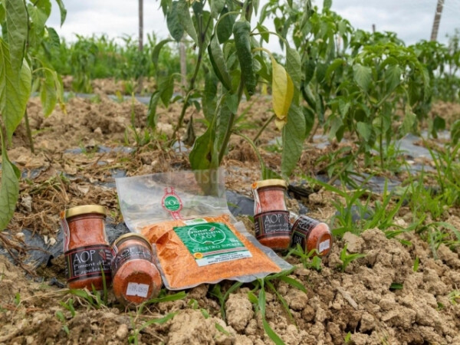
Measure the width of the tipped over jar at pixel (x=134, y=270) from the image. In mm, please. roughly 50mm
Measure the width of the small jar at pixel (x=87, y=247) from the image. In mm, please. roughly 55mm
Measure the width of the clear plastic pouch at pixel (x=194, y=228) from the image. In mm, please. roughly 164mm
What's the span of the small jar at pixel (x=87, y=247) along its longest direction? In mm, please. roughly 102mm
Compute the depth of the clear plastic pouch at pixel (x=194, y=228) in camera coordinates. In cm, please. roughly 101.1cm
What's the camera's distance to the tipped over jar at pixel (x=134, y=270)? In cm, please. roughly 87.3cm
